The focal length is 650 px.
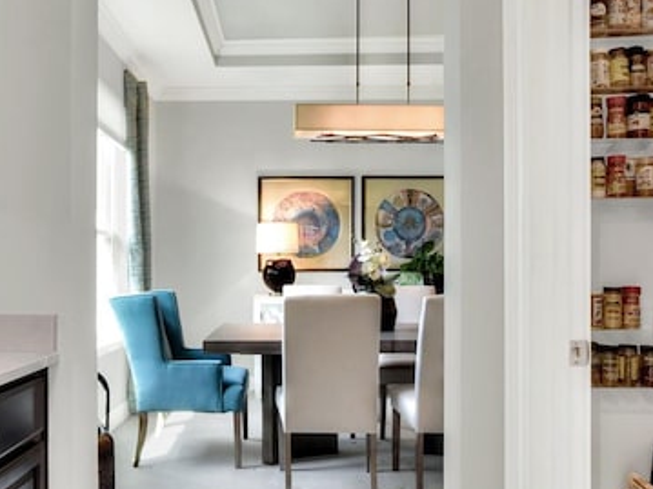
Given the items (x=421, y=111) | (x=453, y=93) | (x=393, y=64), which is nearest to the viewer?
(x=453, y=93)

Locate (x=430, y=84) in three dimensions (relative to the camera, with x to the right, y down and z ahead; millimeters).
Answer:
(891, -1404, 5930)

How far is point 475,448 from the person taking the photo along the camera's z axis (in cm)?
173

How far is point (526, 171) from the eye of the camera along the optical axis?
158 cm

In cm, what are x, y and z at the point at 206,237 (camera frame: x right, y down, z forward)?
(-108, -6, 578)

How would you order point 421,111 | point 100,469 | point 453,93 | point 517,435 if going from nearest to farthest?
point 517,435, point 453,93, point 100,469, point 421,111

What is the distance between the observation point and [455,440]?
180cm

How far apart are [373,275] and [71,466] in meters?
2.56

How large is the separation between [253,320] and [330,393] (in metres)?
2.52

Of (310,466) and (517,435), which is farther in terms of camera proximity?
(310,466)

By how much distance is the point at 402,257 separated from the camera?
594 centimetres

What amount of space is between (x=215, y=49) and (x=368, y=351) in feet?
10.2

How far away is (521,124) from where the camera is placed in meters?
1.59

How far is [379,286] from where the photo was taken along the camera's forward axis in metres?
4.07

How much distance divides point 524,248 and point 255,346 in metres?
2.10

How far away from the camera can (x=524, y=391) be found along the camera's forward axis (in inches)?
62.1

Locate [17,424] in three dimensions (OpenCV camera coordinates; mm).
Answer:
(-743, 433, 1489)

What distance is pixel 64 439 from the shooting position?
1.72m

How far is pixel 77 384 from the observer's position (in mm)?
1758

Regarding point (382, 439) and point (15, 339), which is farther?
point (382, 439)

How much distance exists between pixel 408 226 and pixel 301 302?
9.75 feet

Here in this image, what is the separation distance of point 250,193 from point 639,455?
4.34 metres
